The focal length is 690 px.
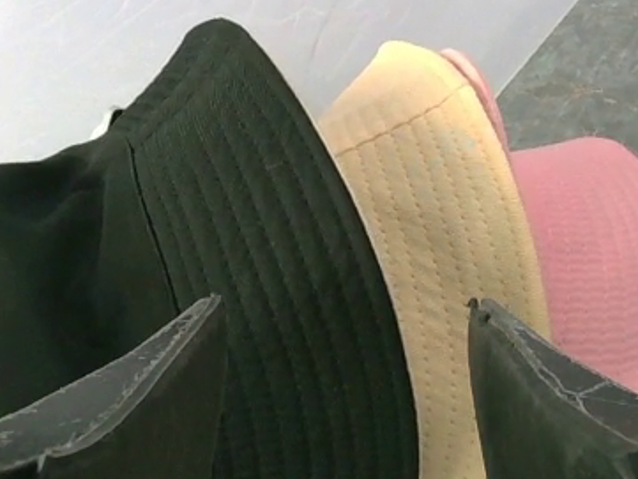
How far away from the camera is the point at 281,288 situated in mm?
179

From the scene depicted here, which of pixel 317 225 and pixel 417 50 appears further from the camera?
pixel 417 50

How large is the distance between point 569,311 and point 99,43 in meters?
0.545

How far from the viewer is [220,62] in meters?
0.212

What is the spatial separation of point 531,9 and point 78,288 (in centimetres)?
59.5

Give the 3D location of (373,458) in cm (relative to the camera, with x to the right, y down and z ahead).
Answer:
(1.5, 5.9, 18.7)

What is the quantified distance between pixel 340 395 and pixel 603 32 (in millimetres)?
459

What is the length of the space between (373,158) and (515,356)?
131 mm

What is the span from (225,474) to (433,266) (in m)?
0.085

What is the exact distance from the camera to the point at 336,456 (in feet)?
0.609

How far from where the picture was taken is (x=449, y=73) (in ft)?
0.792

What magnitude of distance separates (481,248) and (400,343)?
0.042m

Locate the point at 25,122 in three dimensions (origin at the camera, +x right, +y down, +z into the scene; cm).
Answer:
(-27.7, -11.1, 66.6)

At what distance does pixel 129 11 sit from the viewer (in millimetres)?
630

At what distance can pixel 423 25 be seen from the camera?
662 millimetres

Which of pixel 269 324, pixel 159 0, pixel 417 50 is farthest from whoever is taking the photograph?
pixel 159 0

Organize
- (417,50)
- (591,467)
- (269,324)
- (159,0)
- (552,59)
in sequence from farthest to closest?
(159,0)
(552,59)
(417,50)
(269,324)
(591,467)

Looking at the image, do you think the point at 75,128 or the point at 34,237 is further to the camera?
the point at 75,128

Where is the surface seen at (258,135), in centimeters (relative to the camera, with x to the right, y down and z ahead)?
(-1.6, -2.9, 19.1)

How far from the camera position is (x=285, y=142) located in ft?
0.613

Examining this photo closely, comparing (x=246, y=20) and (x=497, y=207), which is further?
(x=246, y=20)

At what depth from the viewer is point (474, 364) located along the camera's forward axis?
0.140m

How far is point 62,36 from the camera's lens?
633mm
